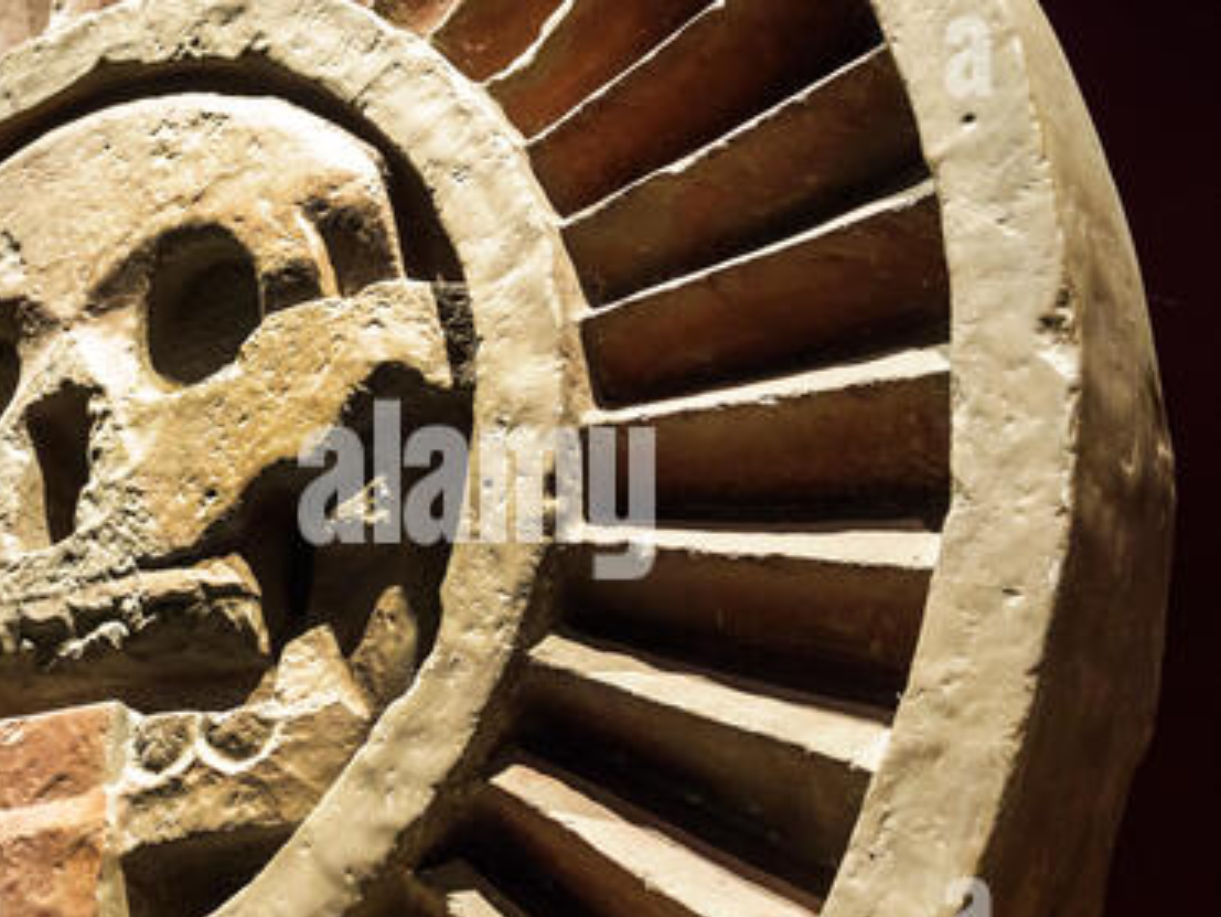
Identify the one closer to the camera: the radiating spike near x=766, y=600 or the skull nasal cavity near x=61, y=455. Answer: The radiating spike
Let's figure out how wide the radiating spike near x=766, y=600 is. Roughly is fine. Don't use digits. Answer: Seven centimetres
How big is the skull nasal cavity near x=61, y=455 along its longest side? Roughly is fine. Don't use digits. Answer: Nine centimetres
